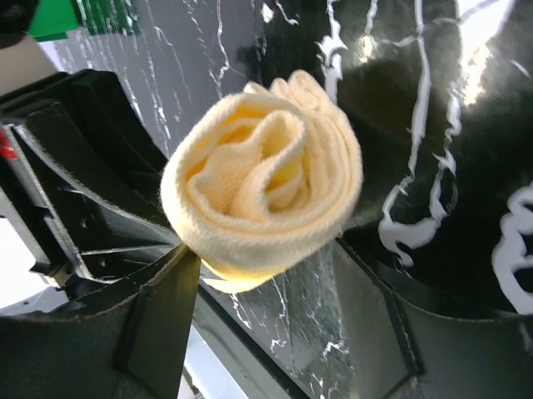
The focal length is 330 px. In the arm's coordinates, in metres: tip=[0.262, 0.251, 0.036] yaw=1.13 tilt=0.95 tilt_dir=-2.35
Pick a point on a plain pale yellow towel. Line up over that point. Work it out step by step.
Plain pale yellow towel: at (261, 182)
Where the gripper would land: (309, 223)
Offset right in the picture: about 0.023 m, after correcting for the viewing angle (in raw pixels, the point is left of the landing spot)
Offset up in the picture: about 0.050 m
Picture right, in the arm's axes = (cos(yaw), sin(yaw)) = (cos(1.13), sin(1.13)) = (0.427, 0.904)
Picture up, in the arm's axes = (-sin(yaw), cos(yaw)) = (-0.904, 0.427)
Move = offset right * picture right + offset up * picture up = 0.023 * (0.427, 0.904) + 0.050 * (-0.904, 0.427) = (-0.035, 0.042) m
New position = tip + move = (0.262, 0.251) + (-0.035, 0.042) = (0.227, 0.293) m
Distance to move = sqrt((-0.035)^2 + 0.042^2) = 0.055 m
Lined up already (within 0.02 m)? 0.055 >= 0.02, so no
